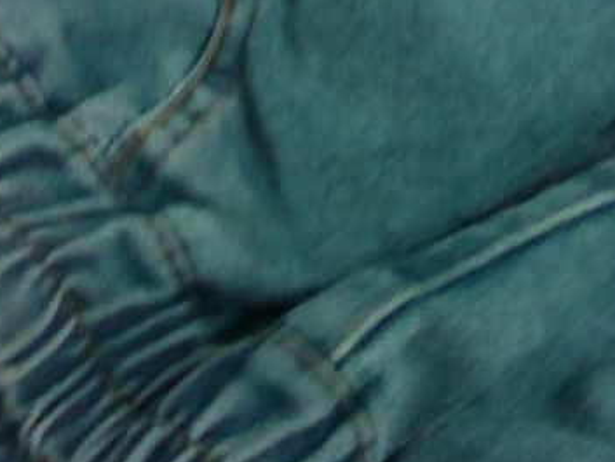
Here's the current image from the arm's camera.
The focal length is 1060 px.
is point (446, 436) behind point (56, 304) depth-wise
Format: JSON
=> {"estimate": true}
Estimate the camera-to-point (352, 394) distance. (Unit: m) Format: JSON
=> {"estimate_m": 0.210}
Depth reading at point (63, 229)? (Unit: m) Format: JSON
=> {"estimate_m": 0.197}
